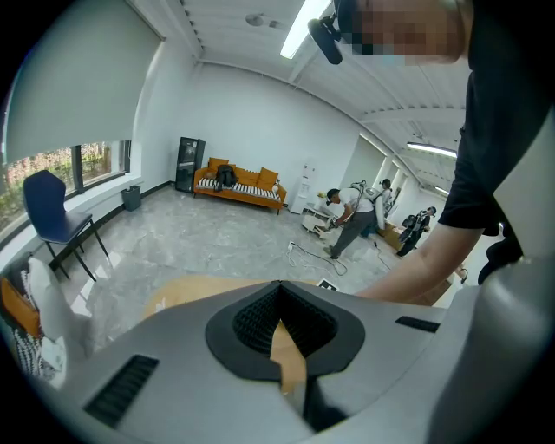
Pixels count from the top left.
Give me the depth of the orange sofa at (244, 184). Reply in plain English. (Use None if it's out of view.) -> The z-distance from the camera to the orange sofa at (244, 184) is 2.70 m.
camera to the surface at (352, 146) distance pls
Reply in plain English. -> In this image, the depth of the surface at (352, 146) is roughly 3.02 m.
Any black cabinet in view? -> Yes.
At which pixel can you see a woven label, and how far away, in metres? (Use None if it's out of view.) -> None
Find the distance between the white wall at (259, 122) and the camera. Reply in plain English. (Use None if it's out of view.) -> The camera's distance to the white wall at (259, 122) comes out to 2.42 m.
